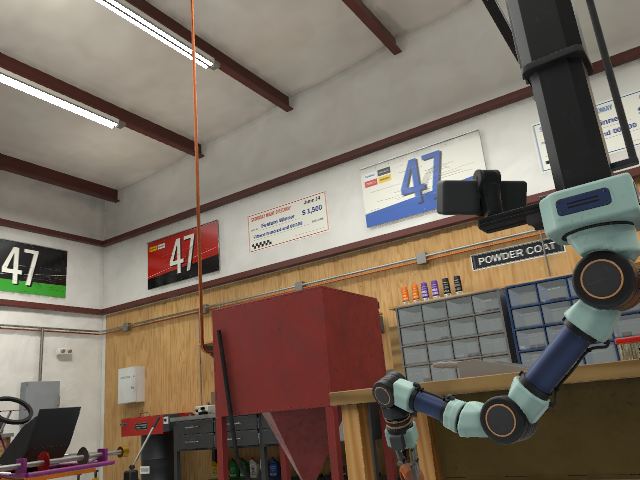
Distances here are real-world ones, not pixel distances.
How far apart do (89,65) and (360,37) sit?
2920 millimetres

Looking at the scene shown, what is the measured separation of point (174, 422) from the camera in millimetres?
6161

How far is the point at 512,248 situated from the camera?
5122 mm

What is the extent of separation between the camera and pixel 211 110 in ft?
22.939

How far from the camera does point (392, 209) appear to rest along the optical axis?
19.257ft

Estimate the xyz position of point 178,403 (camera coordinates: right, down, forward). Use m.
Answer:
(-1.793, 2.072, 7.068)

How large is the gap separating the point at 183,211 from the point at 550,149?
6.951 m

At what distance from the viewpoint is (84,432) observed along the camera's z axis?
298.95 inches

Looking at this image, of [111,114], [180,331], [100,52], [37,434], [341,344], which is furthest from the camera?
[180,331]

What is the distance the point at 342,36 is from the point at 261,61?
948 millimetres

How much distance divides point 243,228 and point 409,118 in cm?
247.6

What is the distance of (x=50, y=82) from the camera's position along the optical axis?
5.947 metres

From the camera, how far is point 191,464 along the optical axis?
22.160ft

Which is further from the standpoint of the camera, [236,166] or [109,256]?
[109,256]

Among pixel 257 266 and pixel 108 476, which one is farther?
pixel 108 476

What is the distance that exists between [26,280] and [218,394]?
18.344ft

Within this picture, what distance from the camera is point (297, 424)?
2748 millimetres

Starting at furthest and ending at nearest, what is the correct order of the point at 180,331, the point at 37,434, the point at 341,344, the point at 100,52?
1. the point at 180,331
2. the point at 100,52
3. the point at 37,434
4. the point at 341,344

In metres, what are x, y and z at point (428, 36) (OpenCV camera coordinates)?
(1.181, -2.215, 6.073)

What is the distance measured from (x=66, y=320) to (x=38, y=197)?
1771mm

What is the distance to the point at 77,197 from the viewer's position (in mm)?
8369

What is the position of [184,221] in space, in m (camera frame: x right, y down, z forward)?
(-1.862, -0.254, 7.668)
